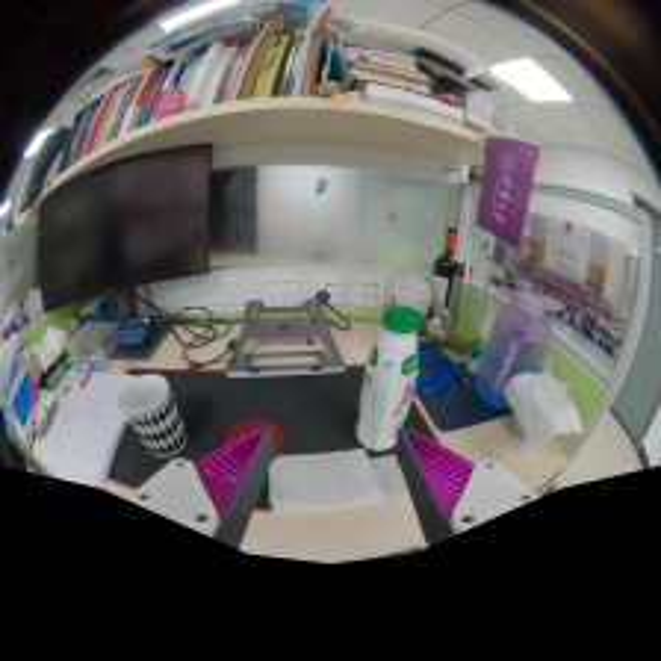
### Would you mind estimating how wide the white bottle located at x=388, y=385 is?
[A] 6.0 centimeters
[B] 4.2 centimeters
[A] 6.0 centimeters

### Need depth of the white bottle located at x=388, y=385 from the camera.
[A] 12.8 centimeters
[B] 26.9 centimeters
[B] 26.9 centimeters

